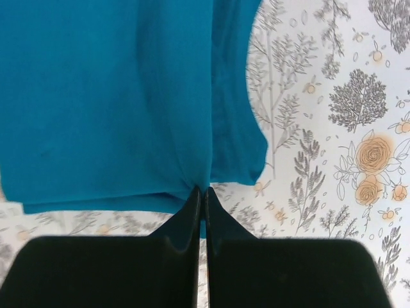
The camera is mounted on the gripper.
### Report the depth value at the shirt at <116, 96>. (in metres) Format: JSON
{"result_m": 0.18}

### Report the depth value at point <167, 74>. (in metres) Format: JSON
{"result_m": 0.16}

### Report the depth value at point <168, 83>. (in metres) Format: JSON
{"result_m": 0.17}

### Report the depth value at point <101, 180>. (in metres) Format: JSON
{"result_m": 0.19}

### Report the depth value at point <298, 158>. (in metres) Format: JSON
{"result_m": 0.25}

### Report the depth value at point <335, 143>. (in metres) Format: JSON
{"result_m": 0.25}

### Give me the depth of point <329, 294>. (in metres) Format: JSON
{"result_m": 0.03}

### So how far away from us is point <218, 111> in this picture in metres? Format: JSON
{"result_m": 0.23}

